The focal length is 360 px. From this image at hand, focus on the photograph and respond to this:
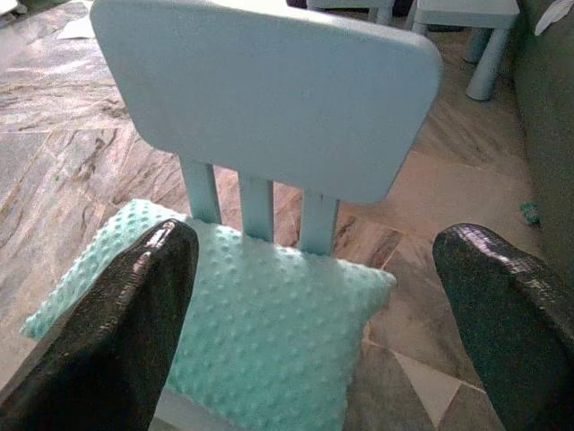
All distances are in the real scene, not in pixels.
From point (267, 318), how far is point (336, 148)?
0.204 meters

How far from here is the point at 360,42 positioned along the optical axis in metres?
0.284

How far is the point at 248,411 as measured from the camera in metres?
0.380

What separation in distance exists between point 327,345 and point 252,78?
0.288m

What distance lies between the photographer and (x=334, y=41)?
291 mm

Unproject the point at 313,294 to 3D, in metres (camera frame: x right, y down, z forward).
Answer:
(0.031, 0.095, 0.435)

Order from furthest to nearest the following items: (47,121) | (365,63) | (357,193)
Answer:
(47,121), (357,193), (365,63)

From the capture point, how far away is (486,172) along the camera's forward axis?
1.038 metres

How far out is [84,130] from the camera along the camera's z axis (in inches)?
48.77

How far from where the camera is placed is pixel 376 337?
789 millimetres

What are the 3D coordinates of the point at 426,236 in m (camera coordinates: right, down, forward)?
(0.352, 0.056, 0.924)

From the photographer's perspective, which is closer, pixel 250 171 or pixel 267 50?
pixel 267 50

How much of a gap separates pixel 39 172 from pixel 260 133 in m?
1.047

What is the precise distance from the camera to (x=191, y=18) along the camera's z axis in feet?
1.064

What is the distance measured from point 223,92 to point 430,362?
68.0 cm

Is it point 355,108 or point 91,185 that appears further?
point 91,185

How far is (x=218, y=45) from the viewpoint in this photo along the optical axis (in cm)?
33.1
